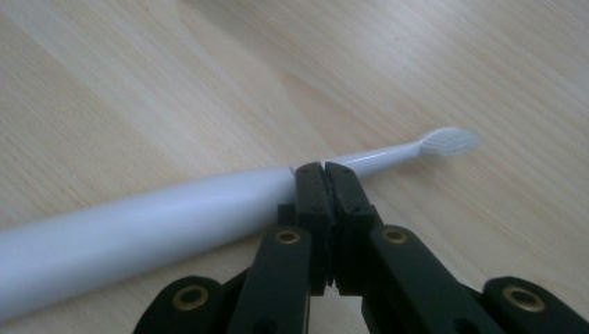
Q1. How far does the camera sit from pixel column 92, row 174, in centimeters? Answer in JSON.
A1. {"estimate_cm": 11.7}

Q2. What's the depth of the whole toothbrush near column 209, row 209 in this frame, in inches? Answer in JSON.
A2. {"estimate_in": 3.7}

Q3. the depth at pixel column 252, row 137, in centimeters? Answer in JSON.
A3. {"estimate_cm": 13.4}

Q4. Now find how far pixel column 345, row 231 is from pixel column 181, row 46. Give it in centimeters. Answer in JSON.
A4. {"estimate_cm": 11.9}

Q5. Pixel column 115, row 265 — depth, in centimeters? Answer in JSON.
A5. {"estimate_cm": 8.6}

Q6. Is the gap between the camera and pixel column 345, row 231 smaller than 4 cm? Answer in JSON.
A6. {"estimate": false}

